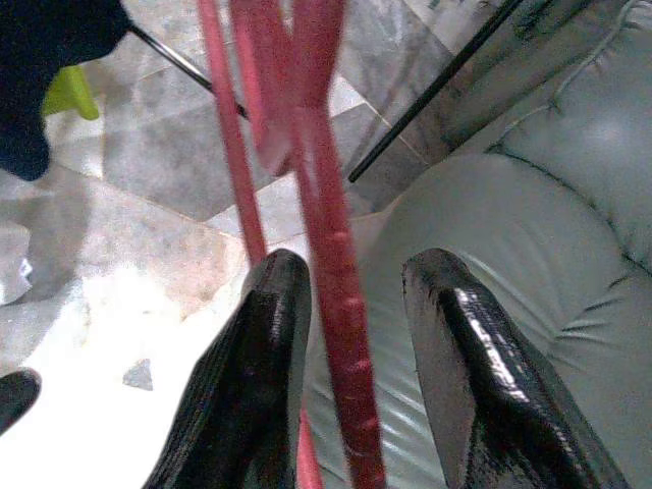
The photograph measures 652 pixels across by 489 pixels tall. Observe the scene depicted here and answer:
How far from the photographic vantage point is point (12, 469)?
1.893ft

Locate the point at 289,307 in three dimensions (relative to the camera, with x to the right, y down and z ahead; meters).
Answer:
(-0.007, 0.012, 0.076)

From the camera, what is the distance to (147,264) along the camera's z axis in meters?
0.716

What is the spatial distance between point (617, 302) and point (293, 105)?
1.670 ft

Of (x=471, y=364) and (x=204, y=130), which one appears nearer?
(x=471, y=364)

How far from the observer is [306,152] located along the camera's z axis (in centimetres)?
9.0

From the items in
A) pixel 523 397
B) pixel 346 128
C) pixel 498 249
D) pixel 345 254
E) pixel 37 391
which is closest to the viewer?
pixel 523 397

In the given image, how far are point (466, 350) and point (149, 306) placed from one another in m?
0.704

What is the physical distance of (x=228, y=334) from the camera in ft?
0.223

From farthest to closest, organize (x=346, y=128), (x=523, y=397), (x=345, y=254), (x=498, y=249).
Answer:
(x=346, y=128)
(x=498, y=249)
(x=345, y=254)
(x=523, y=397)

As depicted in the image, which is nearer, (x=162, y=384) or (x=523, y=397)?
(x=523, y=397)

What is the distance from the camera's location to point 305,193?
0.296 feet

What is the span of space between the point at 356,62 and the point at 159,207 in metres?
0.508

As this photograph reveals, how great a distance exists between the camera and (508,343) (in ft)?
0.210

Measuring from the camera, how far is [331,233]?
8.9 cm

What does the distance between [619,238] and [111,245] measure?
74.5 centimetres

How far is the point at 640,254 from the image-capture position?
46.3 centimetres

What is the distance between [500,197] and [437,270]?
401 millimetres

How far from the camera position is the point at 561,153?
435 mm

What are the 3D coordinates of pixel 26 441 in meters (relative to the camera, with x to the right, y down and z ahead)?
(-0.432, 0.289, 0.590)

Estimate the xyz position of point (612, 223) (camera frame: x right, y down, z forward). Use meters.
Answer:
(0.317, -0.019, 0.454)

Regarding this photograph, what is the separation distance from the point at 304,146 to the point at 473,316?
1.96 inches

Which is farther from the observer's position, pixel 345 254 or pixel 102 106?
pixel 102 106
